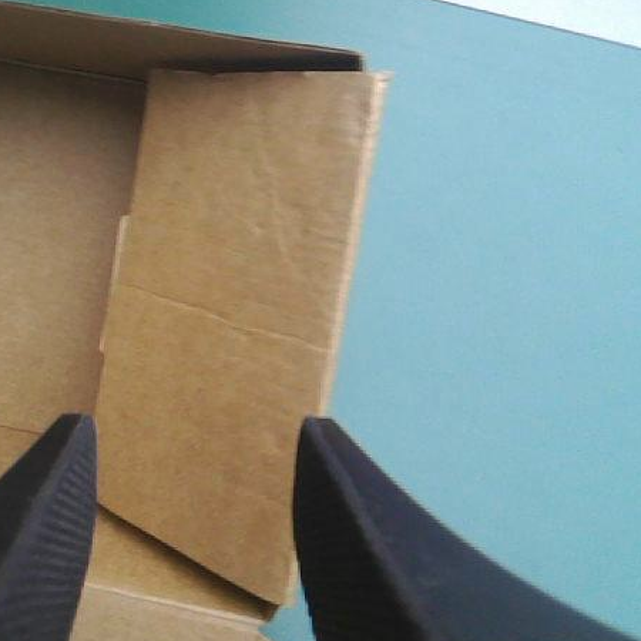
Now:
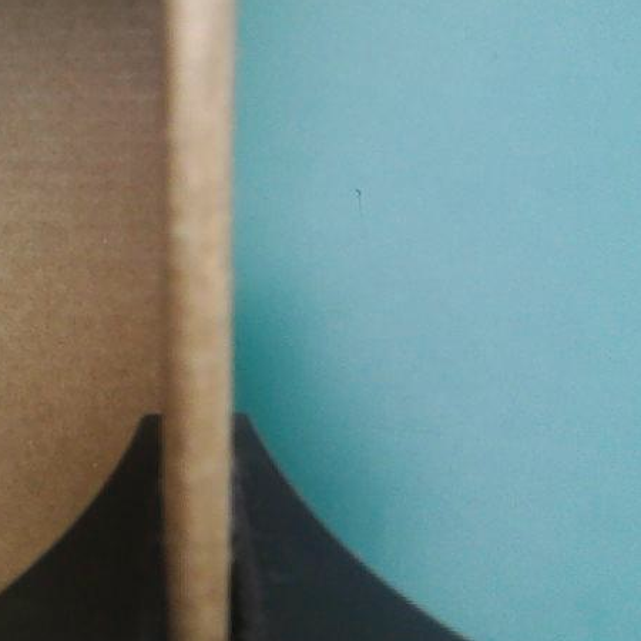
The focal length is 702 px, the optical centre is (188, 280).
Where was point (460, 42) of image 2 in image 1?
[414, 131]
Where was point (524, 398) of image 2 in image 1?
[458, 377]
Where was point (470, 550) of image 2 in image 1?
[413, 491]
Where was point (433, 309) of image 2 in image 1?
[389, 306]
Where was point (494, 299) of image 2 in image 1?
[436, 304]
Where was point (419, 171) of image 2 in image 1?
[382, 210]
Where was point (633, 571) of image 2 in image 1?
[543, 517]
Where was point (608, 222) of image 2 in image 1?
[519, 262]
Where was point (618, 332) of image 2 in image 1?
[527, 337]
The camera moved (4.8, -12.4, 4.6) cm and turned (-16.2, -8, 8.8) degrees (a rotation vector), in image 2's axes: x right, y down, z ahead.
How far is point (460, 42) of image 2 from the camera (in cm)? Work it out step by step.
Same point in image 1: (414, 131)
Lens distortion: small
Corrected for the turn = (414, 131) rotated by (16.2, 8, -8.8) degrees = (516, -162)
Shift in y = -162 - 42 = -204 px
Pixels from centre = -162 - 280 = -442 px
Depth = (focal length * move down - pixels from centre * move ahead) / shift = (702 * (-12.4) - (-442) * 4.6) / (-204) = (-8704.8 - (-2033.2)) / (-204) = -6671.6 / (-204) = 32.7 cm
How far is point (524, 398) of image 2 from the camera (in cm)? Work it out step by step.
Same point in image 1: (458, 377)
Lens distortion: small
Corrected for the turn = (458, 377) rotated by (16.2, 8, -8.8) degrees = (578, 123)
Shift in y = 123 - 398 = -275 px
Pixels from centre = 123 - 280 = -157 px
Depth = (focal length * move down - pixels from centre * move ahead) / shift = (702 * (-12.4) - (-157) * 4.6) / (-275) = (-8704.8 - (-722.2)) / (-275) = -7982.6 / (-275) = 29.0 cm
